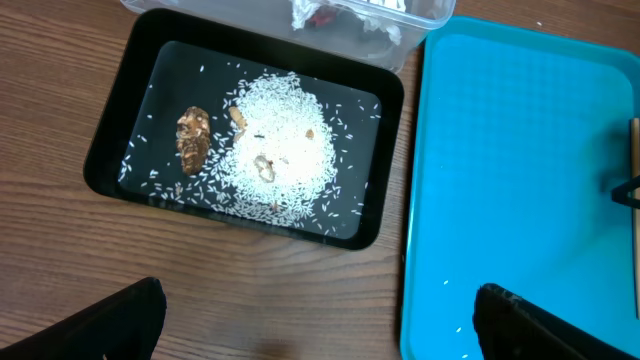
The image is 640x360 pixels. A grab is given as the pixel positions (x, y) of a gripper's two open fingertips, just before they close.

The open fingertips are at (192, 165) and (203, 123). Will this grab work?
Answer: No

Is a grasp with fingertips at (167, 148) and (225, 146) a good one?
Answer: Yes

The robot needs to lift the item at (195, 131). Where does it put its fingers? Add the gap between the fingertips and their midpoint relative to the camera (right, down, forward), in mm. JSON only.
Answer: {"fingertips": [[172, 142], [220, 144]], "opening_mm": 47, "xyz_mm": [-126, -38, 327]}

